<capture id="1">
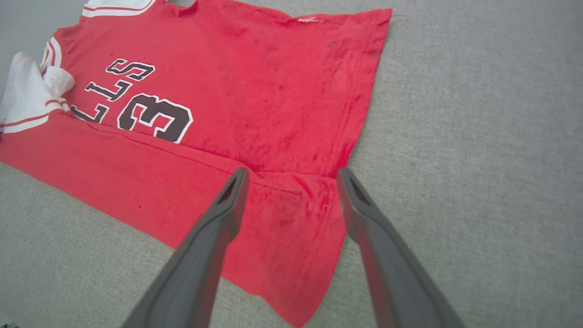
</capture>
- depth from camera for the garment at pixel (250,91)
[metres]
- 0.198 metres
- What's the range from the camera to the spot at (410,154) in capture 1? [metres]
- 0.157 metres
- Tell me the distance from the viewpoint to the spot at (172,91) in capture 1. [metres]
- 0.217 metres
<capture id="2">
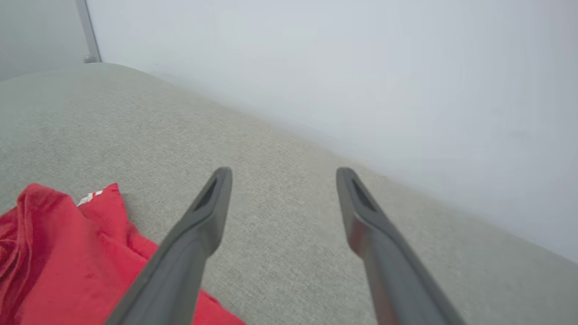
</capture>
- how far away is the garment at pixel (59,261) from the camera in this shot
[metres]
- 0.189 metres
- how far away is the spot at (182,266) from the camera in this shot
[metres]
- 0.067 metres
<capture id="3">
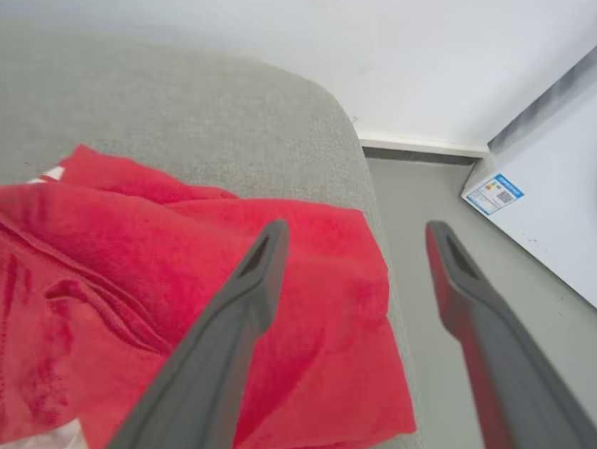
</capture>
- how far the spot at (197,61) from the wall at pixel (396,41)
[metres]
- 0.309 metres
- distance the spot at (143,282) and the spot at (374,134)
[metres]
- 0.577 metres
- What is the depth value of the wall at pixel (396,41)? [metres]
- 0.484 metres
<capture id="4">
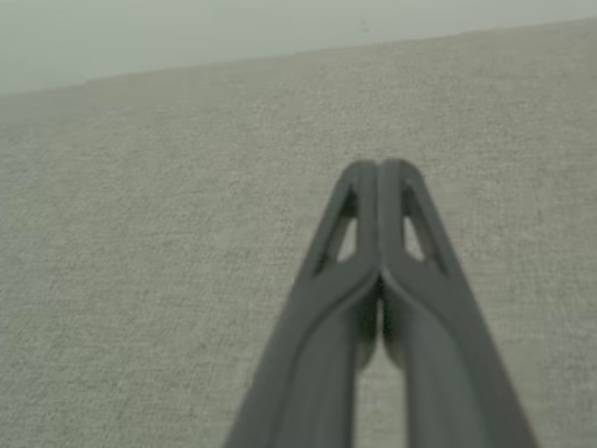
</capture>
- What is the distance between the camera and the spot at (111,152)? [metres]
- 0.421 metres
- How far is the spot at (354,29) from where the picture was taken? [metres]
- 0.671 metres
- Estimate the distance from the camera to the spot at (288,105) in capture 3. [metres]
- 0.328 metres
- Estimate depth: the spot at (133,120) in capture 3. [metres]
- 0.262 metres
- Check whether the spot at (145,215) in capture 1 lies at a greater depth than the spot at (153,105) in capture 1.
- no
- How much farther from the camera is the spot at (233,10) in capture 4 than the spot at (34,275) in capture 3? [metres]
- 0.530 metres
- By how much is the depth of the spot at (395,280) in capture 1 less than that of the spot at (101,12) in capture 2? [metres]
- 0.800 metres
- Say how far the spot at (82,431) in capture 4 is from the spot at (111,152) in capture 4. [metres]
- 0.212 metres
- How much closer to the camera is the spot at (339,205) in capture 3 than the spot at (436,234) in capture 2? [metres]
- 0.043 metres
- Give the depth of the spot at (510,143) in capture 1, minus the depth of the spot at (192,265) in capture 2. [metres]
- 0.081 metres
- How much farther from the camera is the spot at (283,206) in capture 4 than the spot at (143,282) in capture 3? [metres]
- 0.146 metres
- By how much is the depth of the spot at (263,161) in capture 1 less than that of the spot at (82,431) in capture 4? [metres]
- 0.082 metres
